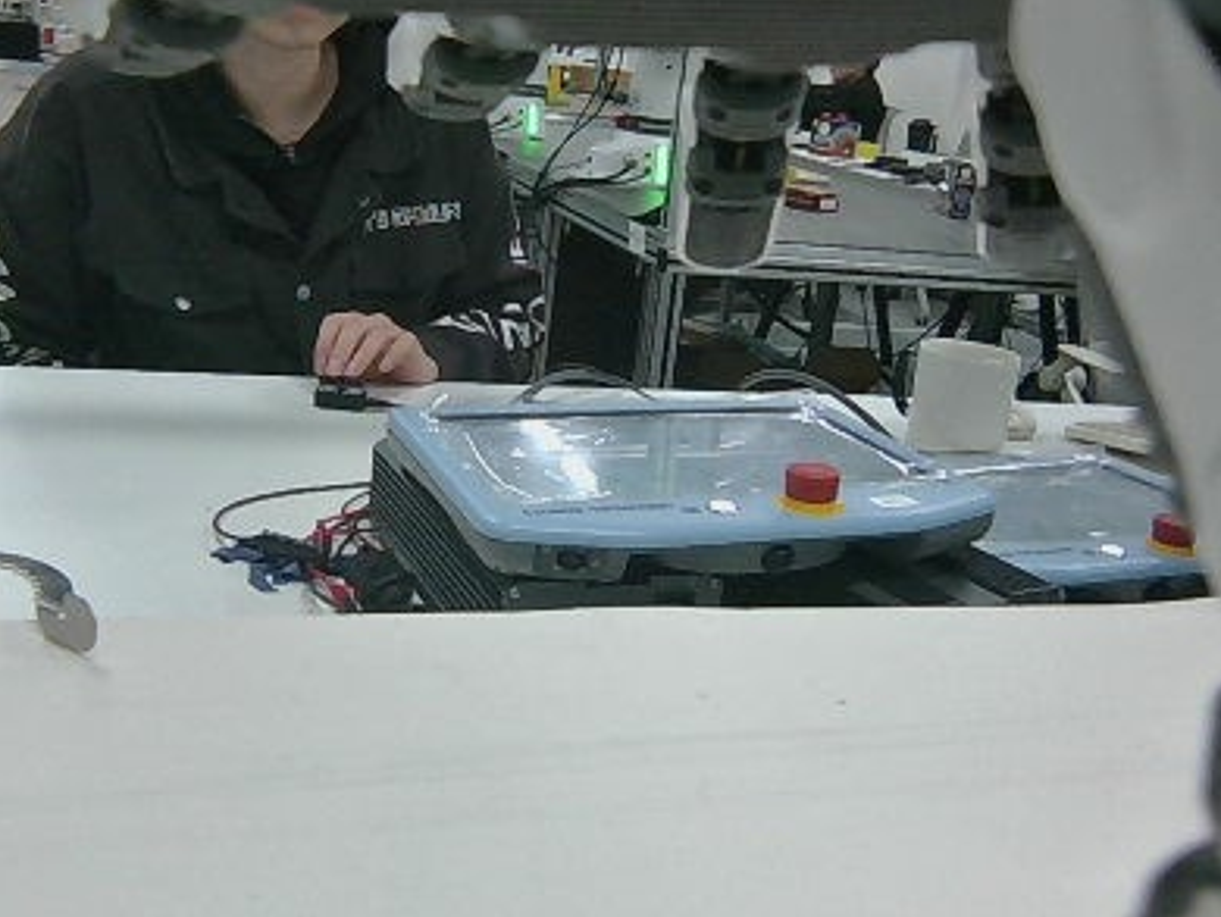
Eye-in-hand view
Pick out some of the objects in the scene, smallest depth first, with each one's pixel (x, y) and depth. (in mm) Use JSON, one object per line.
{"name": "small black device", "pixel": [330, 392], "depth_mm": 1206}
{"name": "white mug", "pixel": [962, 389], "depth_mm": 1247}

